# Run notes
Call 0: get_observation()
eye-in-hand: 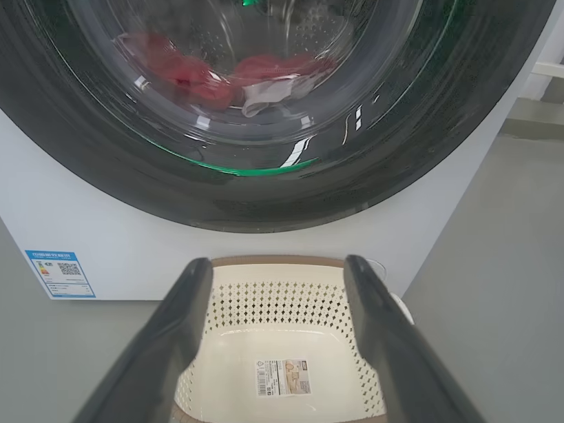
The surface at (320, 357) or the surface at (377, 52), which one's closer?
the surface at (377, 52)

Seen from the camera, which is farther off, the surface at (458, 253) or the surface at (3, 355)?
the surface at (458, 253)

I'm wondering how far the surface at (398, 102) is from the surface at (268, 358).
398 mm

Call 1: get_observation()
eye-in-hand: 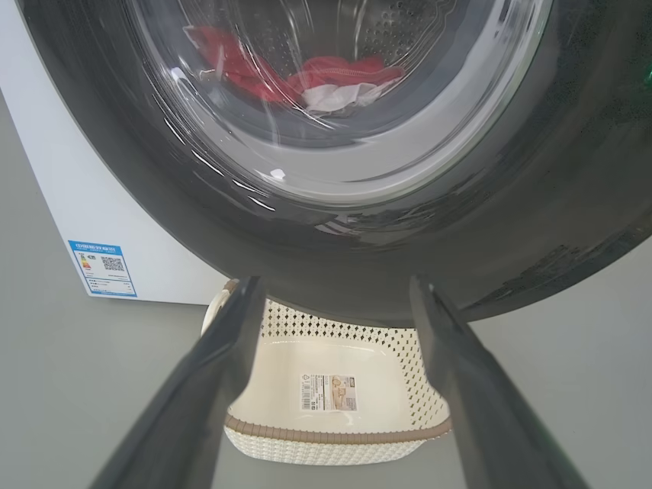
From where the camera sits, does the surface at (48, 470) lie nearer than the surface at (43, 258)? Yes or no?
yes

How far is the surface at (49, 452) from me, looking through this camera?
423 mm

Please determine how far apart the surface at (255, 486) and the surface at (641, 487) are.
569 mm

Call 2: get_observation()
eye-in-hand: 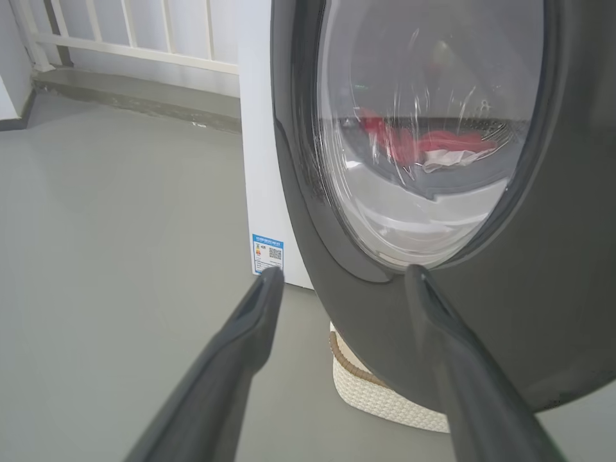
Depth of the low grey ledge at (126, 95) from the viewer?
1226 mm

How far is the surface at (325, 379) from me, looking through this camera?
552 mm

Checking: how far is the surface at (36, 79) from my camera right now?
1296 mm

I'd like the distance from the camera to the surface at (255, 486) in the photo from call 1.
442 mm

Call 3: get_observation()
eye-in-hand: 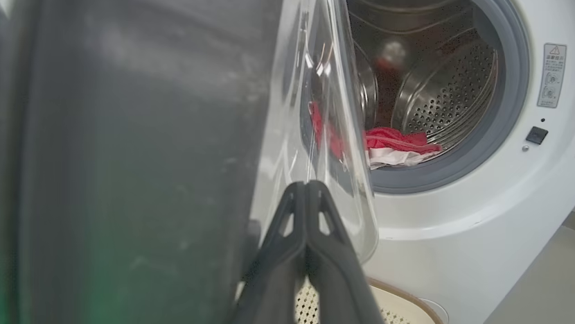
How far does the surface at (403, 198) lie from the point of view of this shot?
571 mm

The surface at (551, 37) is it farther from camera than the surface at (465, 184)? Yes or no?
no

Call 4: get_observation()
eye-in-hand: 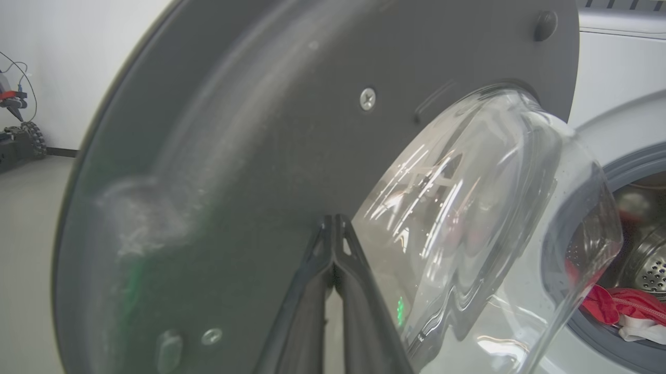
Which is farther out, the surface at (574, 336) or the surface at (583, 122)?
the surface at (574, 336)

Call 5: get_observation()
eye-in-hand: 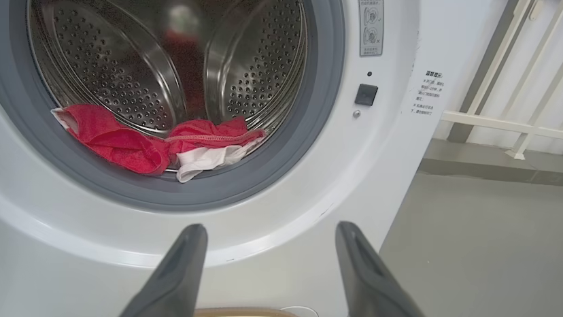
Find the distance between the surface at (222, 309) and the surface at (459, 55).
467 mm

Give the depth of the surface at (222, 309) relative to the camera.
490 mm

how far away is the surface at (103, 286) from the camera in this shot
433 mm

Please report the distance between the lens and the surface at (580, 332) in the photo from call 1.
719 mm

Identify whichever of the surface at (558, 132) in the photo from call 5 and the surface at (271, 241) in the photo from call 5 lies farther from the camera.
the surface at (558, 132) in the photo from call 5

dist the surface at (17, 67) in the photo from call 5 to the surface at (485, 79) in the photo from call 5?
1578 mm

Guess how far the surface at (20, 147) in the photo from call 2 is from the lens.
1024 mm

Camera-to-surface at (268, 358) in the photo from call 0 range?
504 mm

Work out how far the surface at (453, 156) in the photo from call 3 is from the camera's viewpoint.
515 mm

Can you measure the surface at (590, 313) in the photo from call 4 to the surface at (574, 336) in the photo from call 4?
47 mm

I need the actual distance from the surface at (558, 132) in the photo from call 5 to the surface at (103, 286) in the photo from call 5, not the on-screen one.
1921 mm

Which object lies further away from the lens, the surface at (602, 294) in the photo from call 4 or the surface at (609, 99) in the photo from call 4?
the surface at (602, 294) in the photo from call 4

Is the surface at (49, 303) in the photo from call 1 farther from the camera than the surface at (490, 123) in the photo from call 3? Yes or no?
yes

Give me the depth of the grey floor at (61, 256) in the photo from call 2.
705 mm

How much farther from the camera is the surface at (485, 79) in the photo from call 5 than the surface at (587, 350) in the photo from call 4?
1044 mm

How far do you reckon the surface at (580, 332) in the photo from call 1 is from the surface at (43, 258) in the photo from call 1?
997 mm

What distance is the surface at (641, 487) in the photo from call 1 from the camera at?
512 mm

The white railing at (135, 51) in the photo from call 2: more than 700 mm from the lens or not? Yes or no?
yes

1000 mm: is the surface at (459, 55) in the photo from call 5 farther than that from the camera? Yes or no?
no

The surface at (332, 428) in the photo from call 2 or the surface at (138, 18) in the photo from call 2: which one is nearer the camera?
the surface at (332, 428) in the photo from call 2

